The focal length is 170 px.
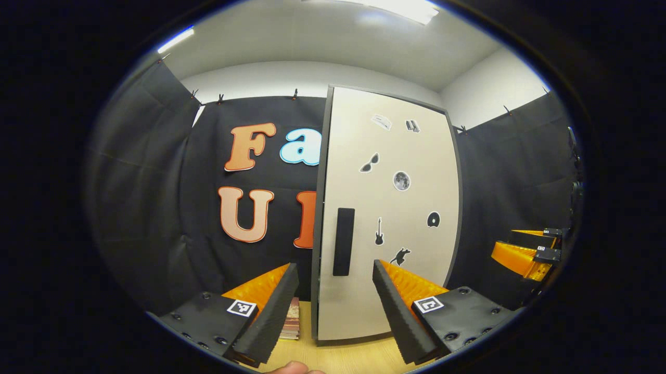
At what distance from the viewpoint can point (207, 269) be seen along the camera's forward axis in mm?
632

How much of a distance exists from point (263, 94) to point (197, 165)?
2.668ft

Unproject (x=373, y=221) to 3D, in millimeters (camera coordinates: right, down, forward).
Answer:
(84, 75, 326)

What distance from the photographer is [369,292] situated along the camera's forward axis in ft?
0.988

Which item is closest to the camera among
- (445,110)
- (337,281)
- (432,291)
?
(432,291)

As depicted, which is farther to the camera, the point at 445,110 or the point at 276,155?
the point at 276,155

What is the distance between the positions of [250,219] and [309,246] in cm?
31.7

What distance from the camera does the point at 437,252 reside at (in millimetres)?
331

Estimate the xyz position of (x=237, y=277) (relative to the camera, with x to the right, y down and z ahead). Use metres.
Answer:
(-0.521, 0.552, 0.680)

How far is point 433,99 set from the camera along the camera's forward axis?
1.547m

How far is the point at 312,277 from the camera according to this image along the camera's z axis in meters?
0.307

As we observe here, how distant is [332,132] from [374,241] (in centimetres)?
28.4

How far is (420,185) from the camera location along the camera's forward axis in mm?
347

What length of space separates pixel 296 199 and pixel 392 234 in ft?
1.682

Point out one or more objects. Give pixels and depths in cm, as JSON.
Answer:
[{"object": "black rectangular handle", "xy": [343, 241], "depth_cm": 29.4}]

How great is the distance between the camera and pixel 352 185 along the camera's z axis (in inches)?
13.14

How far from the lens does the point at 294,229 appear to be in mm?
726

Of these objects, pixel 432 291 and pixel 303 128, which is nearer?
pixel 432 291
